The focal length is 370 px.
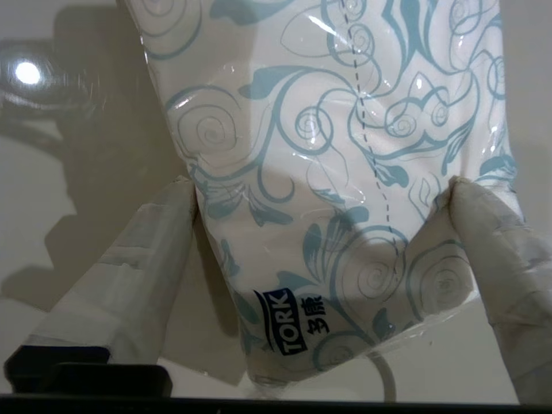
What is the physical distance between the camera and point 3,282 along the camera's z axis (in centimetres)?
33.9

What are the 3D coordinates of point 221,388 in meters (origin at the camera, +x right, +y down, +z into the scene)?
(-0.057, 0.189, 0.390)

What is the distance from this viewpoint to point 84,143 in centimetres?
32.5

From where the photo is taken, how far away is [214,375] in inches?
15.30

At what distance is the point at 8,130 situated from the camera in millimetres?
316

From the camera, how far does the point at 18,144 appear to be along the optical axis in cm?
31.8

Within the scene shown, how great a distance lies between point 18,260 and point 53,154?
0.100 metres

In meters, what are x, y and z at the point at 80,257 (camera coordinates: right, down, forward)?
(-0.176, 0.046, 0.345)

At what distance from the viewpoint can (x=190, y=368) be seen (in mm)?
384

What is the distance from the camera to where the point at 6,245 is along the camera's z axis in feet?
1.092

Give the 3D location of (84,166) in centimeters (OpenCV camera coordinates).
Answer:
(-16.4, -3.5, 32.9)

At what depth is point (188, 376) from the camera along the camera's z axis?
1.259 ft

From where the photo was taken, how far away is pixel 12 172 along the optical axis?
0.322m
